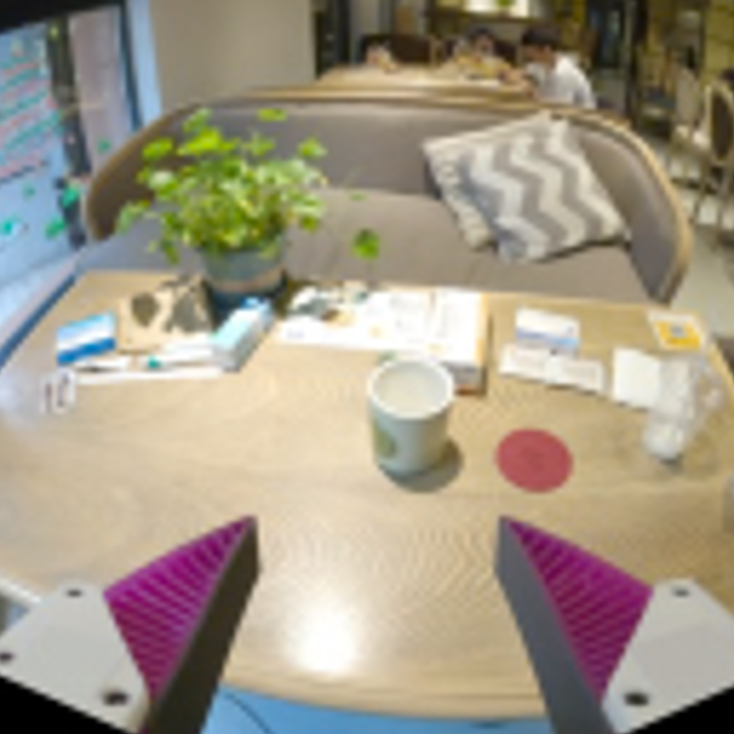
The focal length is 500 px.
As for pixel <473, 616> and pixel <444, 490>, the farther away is pixel <444, 490>.
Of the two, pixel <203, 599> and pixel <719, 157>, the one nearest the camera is pixel <203, 599>.
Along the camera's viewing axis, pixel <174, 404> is 61.5 centimetres out.
